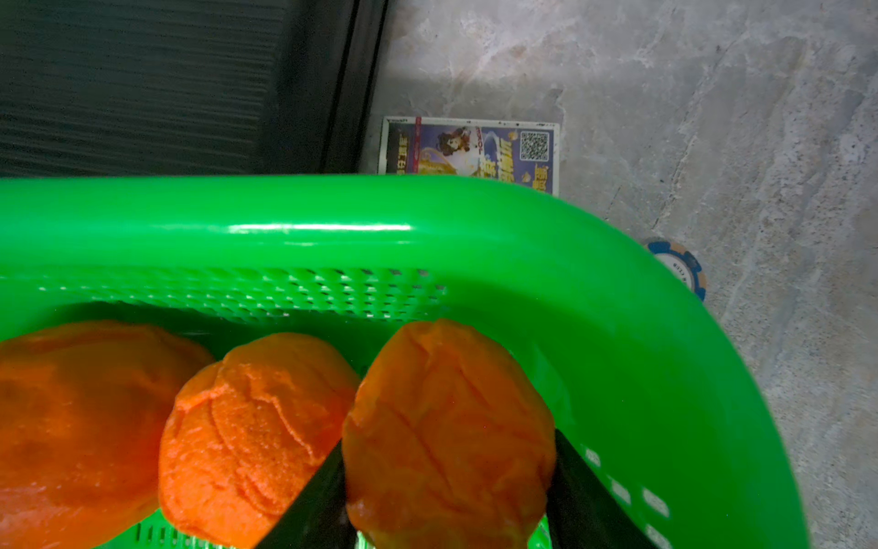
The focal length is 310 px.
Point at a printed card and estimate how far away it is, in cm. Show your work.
Pixel: (470, 150)
Edges: (384, 139), (558, 159)
Apparent span = √((558 - 384)² + (159 - 139)²) = 175 px
True span ≈ 9.3 cm
Distance from the camera = focal length × true span / apparent span = 310 × 9.3 / 175 = 16.5 cm
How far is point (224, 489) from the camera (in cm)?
9.0
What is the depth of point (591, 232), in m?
0.064
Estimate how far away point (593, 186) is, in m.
0.168
